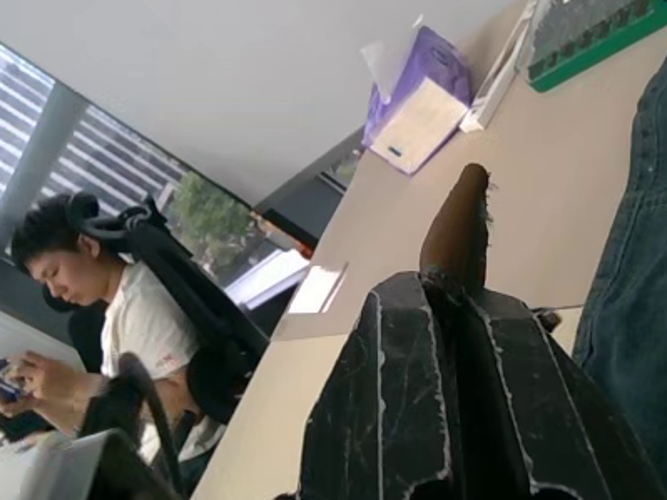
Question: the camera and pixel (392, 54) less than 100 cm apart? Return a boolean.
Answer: True

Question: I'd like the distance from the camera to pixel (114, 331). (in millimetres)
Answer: 1368 mm

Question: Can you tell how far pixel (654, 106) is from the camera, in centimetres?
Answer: 35.2 cm

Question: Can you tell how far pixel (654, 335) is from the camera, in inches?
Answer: 10.9 in

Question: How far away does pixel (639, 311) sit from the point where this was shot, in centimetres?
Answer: 28.9 cm

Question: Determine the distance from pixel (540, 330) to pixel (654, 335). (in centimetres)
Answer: 23.5 cm

